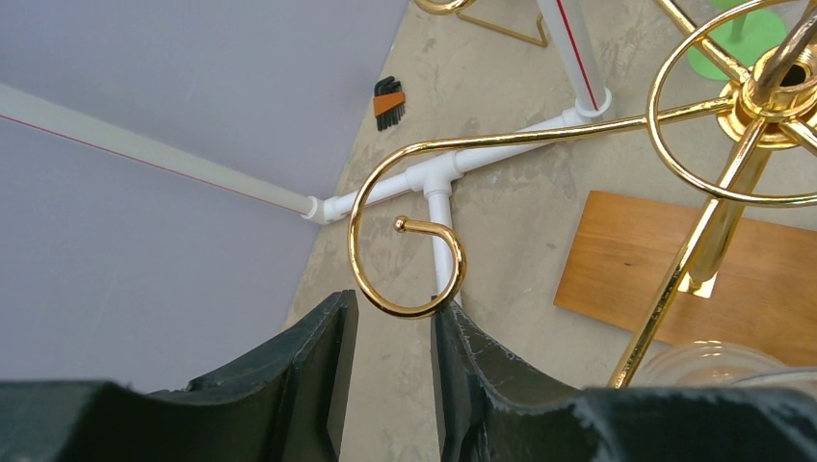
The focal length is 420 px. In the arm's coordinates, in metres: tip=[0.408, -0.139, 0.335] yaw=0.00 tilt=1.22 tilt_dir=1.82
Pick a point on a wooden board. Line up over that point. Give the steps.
Wooden board: at (758, 313)
Where the gripper would land: (583, 341)
Offset right in the picture ≈ 0.137 m
Offset up in the picture ≈ 0.017 m
Picture right, in the arm's axes = (cos(yaw), sin(yaw)) = (cos(0.00), sin(0.00)) = (1.000, 0.000)
Picture up, in the arm's axes = (-sin(yaw), cos(yaw)) = (0.000, 1.000)
Move = offset right × picture right + offset up × picture up = 0.137 × (1.000, 0.000) + 0.017 × (0.000, 1.000) = (0.137, 0.017) m
Goal = tip + move = (0.408, -0.139) + (0.137, 0.017) = (0.545, -0.122) m
Distance to move = √(0.137² + 0.017²) = 0.138 m
Lined up to begin with (within 0.02 m)? 0.138 ≥ 0.02, so no
